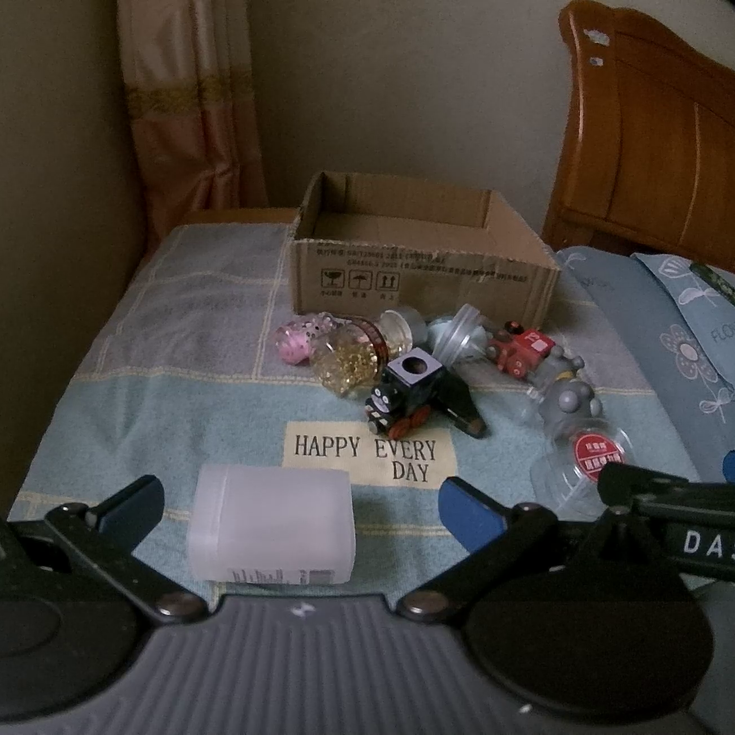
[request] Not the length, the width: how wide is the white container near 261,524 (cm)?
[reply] Approximately 8.0 centimeters
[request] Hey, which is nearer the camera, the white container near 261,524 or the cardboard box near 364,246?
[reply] The white container
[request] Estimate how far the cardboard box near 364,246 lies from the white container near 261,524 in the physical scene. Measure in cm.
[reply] Approximately 23.4 centimeters
